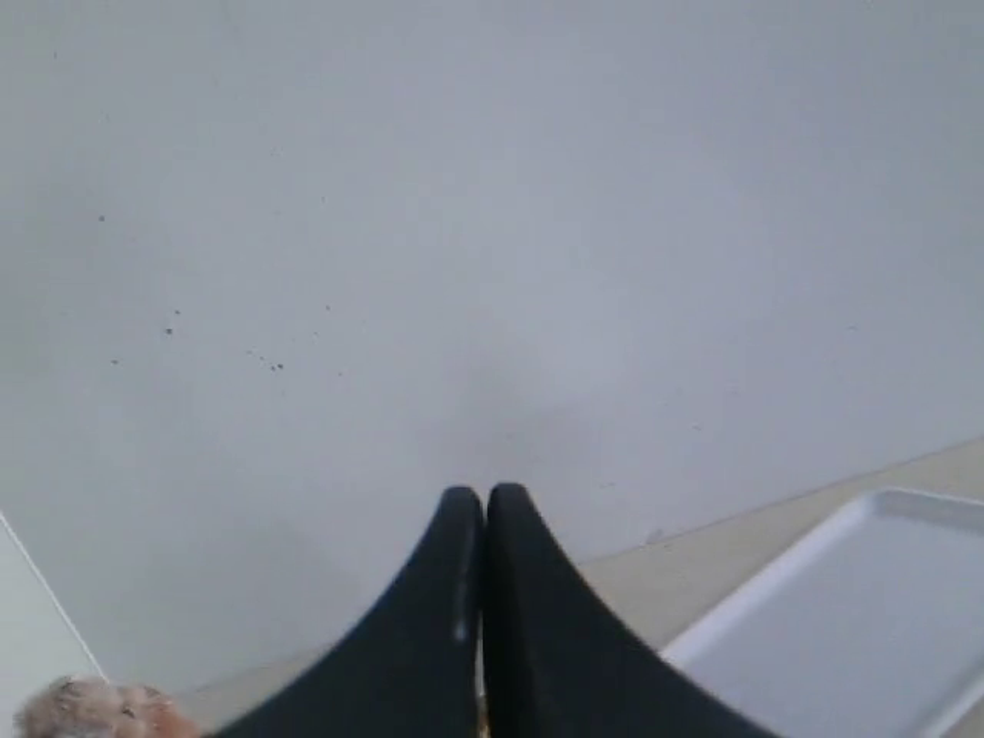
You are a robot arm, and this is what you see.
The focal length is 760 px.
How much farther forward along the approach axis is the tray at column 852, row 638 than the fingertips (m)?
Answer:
The axial distance from the jaws to the tray at column 852, row 638 is 0.274 metres.
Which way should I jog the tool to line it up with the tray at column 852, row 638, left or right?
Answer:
To line up with the tray at column 852, row 638, the gripper must shift right.
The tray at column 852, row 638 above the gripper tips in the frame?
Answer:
No.
